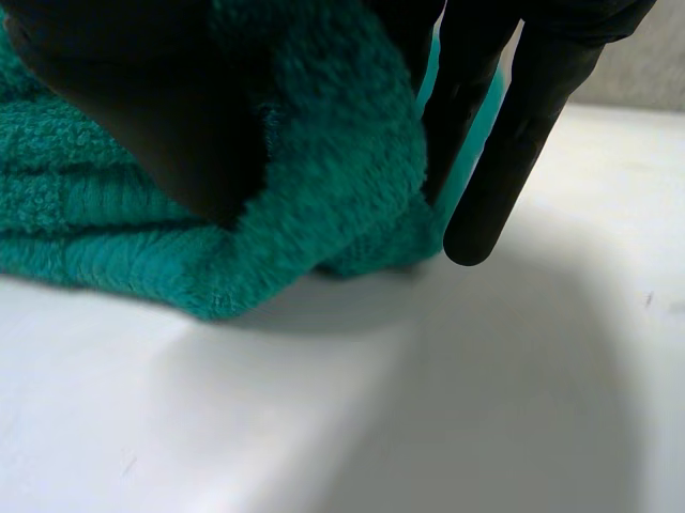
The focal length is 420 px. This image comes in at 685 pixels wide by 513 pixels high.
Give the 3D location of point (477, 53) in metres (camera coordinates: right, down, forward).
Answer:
(0.039, -0.056, 0.117)

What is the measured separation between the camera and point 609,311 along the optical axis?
122 millimetres

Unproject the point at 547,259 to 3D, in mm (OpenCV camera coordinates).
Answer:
(75, 2, 150)

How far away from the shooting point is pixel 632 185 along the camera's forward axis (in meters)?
0.222

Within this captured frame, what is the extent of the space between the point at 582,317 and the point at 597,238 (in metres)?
0.059

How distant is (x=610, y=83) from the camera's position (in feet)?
1.733

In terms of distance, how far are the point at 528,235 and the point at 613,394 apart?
83 millimetres

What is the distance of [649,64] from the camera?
500mm

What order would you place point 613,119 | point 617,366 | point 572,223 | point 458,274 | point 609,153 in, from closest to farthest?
point 617,366, point 458,274, point 572,223, point 609,153, point 613,119

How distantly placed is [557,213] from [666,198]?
0.218 feet

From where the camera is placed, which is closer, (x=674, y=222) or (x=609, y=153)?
(x=674, y=222)

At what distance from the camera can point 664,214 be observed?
0.613 ft

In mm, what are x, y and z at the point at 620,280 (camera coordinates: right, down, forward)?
(92, 9, 137)

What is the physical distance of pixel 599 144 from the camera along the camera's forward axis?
307 millimetres

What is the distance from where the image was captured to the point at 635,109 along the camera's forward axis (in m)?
0.523

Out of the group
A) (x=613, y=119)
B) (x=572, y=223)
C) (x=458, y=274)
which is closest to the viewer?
(x=458, y=274)

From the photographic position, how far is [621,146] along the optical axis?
0.995 feet

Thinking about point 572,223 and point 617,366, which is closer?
point 617,366

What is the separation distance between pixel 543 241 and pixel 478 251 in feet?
0.177

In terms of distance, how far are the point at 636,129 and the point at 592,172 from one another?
7.15 inches

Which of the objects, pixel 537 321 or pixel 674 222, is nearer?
pixel 537 321

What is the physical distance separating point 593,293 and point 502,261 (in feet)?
0.099

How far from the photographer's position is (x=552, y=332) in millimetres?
116
